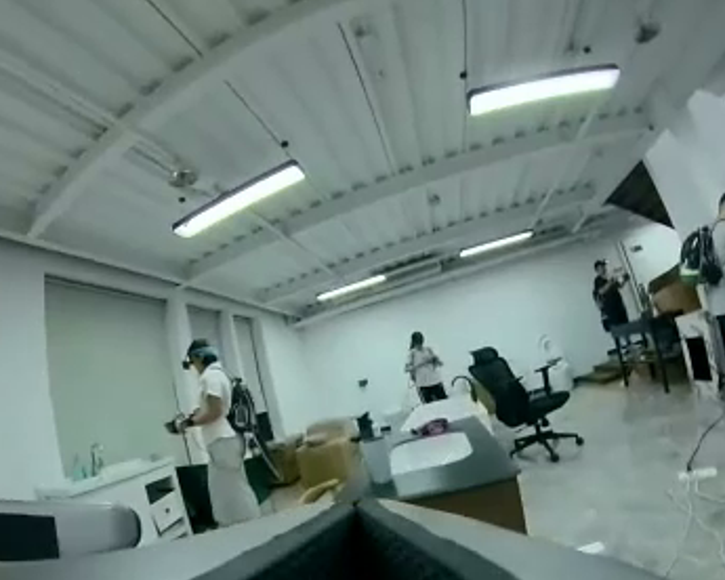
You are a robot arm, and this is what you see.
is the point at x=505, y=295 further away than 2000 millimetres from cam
yep

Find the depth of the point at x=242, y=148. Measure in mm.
2263 millimetres

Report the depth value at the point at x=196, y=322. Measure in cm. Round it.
396 centimetres

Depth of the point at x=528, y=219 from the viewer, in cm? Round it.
431 centimetres

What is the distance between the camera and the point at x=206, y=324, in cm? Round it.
418 centimetres

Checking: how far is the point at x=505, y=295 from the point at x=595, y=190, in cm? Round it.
208 centimetres

